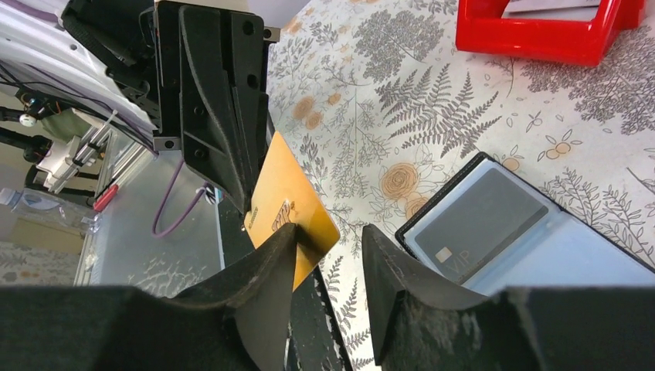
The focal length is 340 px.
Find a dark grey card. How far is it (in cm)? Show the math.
Location: (492, 214)
Edge pixels: (457, 199), (502, 250)
Size in pixels = √((502 - 457)² + (250 - 199)²) = 68 px
True size ≈ 5.2 cm
Depth = focal length × true size / size in pixels = 340 × 5.2 / 68 = 26.0 cm
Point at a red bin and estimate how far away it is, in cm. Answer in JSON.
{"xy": [567, 42], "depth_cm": 24.3}
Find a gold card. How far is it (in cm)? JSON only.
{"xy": [285, 197], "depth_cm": 15.2}
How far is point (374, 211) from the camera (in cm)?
32.7
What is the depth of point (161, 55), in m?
0.203
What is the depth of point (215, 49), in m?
0.198
